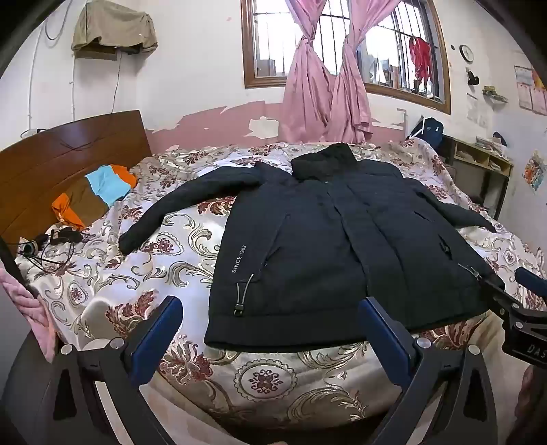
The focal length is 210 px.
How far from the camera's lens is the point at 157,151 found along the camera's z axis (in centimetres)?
149.7

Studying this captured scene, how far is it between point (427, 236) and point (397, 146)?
124.8cm

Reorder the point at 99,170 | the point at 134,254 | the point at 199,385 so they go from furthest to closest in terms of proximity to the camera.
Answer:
1. the point at 99,170
2. the point at 134,254
3. the point at 199,385

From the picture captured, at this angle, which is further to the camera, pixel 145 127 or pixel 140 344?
pixel 145 127

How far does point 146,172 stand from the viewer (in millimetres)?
1126

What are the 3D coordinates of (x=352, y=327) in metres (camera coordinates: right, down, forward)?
(0.105, 0.114, 0.236)

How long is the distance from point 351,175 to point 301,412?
0.65m

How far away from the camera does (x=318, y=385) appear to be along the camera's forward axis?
0.23m

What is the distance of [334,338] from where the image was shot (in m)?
0.24

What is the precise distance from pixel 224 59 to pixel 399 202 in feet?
4.99

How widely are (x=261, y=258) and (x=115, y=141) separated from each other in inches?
53.37

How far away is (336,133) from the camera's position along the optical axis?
1318mm

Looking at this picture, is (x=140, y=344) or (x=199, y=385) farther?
(x=199, y=385)

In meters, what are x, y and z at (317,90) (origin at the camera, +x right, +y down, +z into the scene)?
(0.326, -1.002, 1.161)

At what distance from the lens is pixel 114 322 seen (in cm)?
24.4

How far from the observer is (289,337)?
0.25m

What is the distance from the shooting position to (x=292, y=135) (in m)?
1.39
